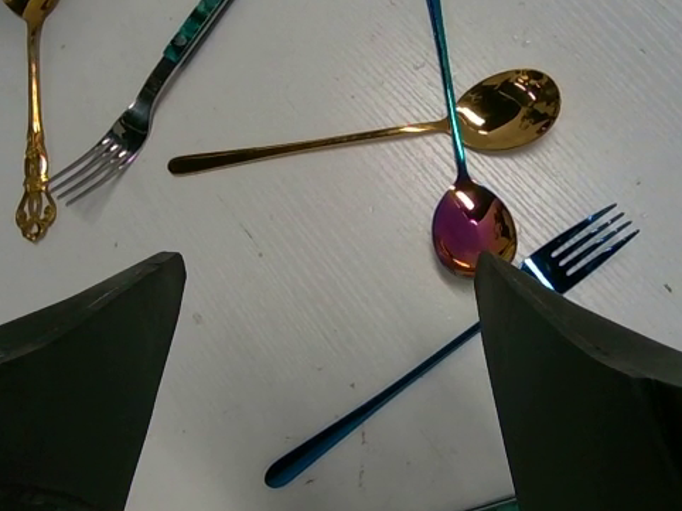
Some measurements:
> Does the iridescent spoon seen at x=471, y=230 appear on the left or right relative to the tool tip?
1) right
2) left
1
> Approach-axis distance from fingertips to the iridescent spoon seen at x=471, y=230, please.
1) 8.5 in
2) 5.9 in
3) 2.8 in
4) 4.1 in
3
